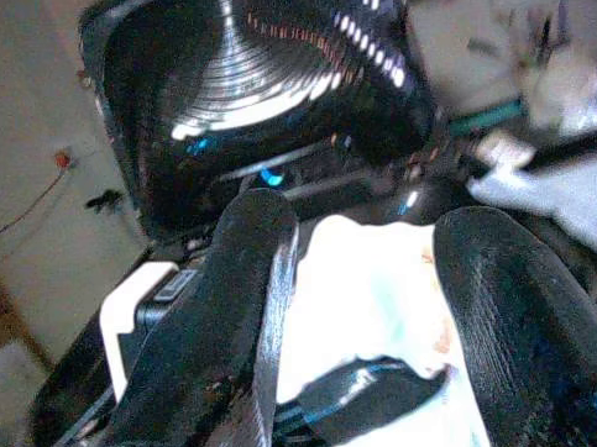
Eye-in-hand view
<question>What depth does the camera see pixel (408, 89) at? Reply in plain English.</question>
<answer>Roughly 27.1 inches from the viewpoint.</answer>
<question>Distance of pixel (214, 306) from camera < 2 inches?</question>
<answer>Nope</answer>
<question>depth check: pixel (582, 338) beyond pixel (372, 148)?</question>
<answer>Nope</answer>
